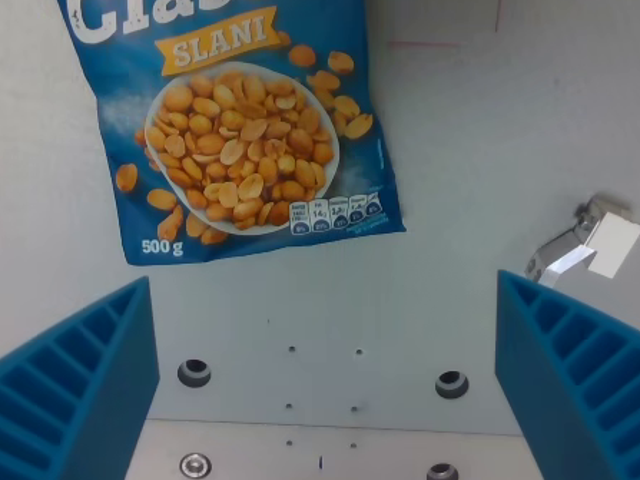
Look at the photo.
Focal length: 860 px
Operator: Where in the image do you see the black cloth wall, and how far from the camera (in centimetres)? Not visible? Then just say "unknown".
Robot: unknown
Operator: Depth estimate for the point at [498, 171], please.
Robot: Approximately 40.3 centimetres
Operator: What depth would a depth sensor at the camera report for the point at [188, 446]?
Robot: Approximately 47.1 centimetres
